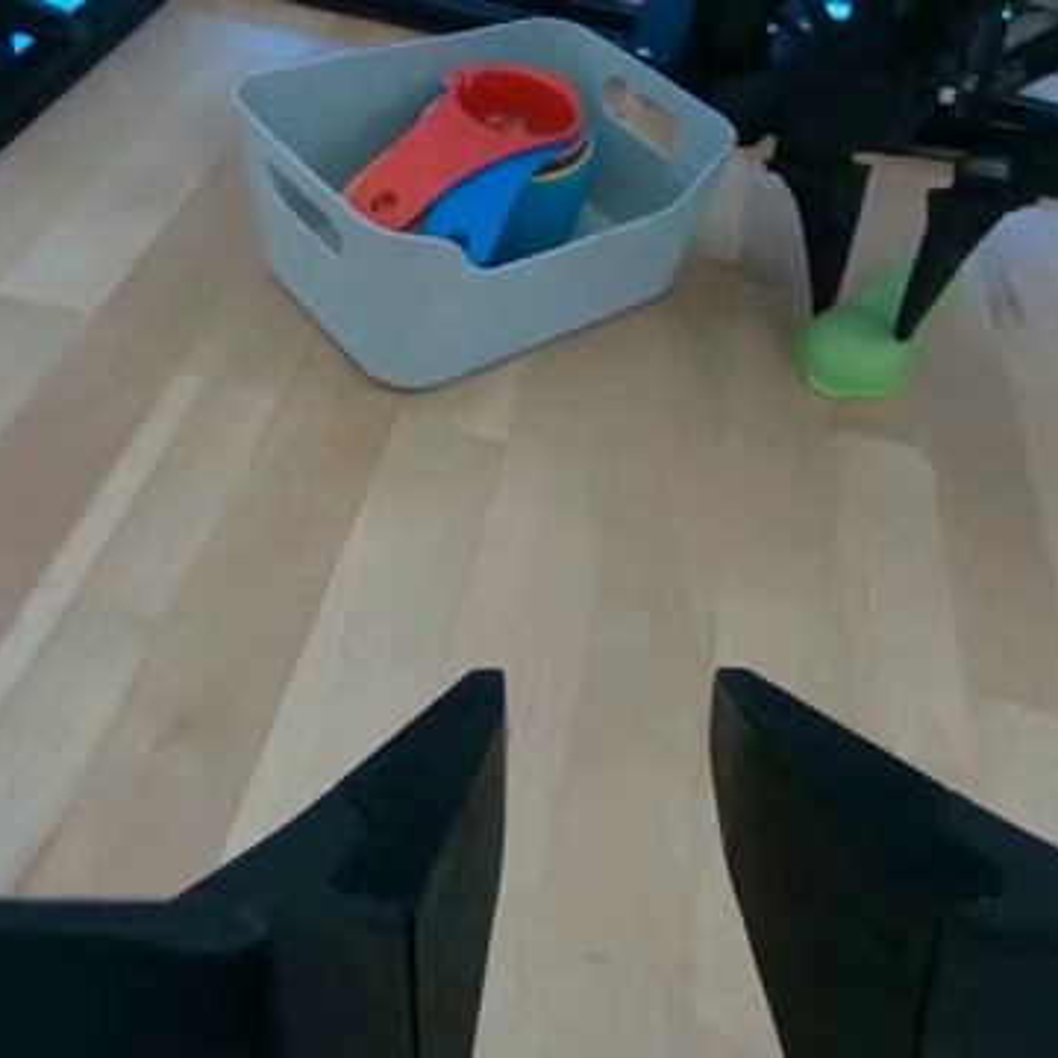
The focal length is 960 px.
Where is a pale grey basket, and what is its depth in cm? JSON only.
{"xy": [427, 312], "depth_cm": 38.2}
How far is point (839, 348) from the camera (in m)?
0.447
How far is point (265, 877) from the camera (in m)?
0.060
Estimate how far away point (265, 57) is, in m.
0.586
